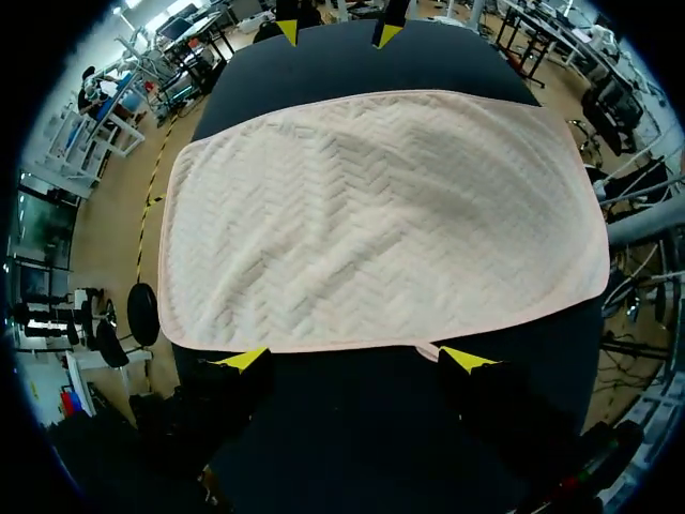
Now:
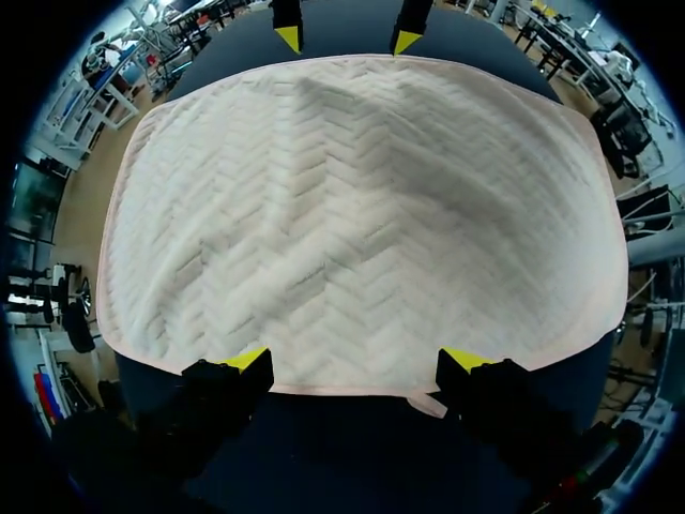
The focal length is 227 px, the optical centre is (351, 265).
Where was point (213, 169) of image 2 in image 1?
[261, 198]
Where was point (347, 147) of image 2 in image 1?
[359, 178]
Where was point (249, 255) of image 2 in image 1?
[301, 257]
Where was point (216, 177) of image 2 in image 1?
[265, 204]
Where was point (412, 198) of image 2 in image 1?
[407, 209]
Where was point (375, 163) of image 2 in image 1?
[379, 187]
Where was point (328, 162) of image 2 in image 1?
[347, 190]
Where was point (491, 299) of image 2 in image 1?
[470, 273]
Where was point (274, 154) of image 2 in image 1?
[308, 186]
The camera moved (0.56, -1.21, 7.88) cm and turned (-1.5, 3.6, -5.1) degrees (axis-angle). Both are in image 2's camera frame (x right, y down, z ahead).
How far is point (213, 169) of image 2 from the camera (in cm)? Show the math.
Same point in image 1: (261, 198)
Lens distortion: too large to triangulate
Estimated depth: about 15.6 cm
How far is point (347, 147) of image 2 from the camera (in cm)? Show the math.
Same point in image 1: (359, 178)
Lens distortion: too large to triangulate
Estimated depth: about 15.9 cm
